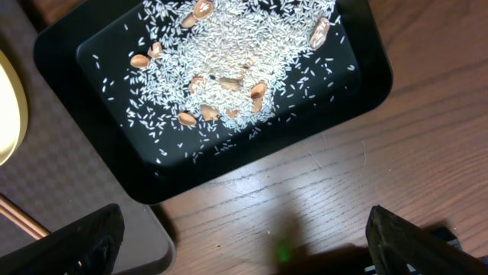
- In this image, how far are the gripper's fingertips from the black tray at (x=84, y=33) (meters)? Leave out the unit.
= 0.246
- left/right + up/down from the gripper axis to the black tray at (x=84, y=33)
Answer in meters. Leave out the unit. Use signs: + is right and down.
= [-0.153, -0.063]
